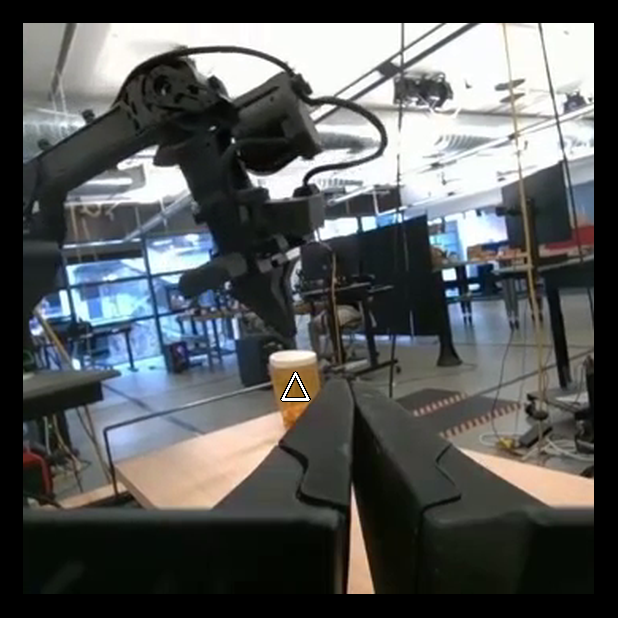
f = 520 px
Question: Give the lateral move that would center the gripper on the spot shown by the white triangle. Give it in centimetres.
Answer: 2.0 centimeters left

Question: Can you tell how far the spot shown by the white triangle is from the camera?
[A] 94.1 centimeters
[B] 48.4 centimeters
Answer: B

